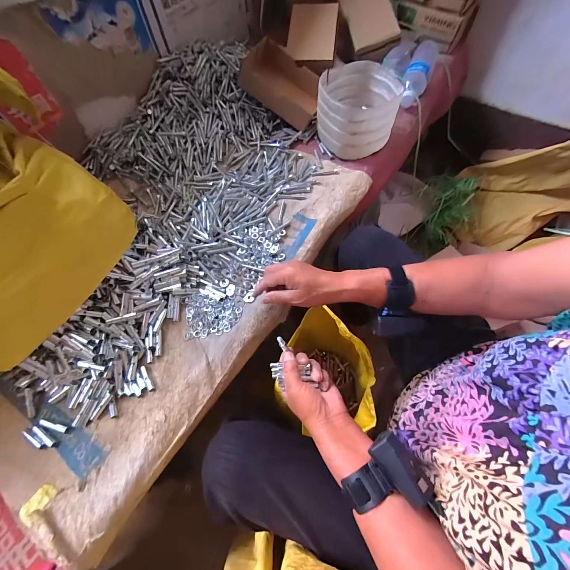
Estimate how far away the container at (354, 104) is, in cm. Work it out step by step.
Edges: (358, 60), (358, 159)
Actual size: about 21.9 cm
Apparent size = 159 - 60 = 99 px
Focal length: about 270 px
Distance = focal length * actual size / apparent size = 270 * 21.9 / 99 = 59.7 cm
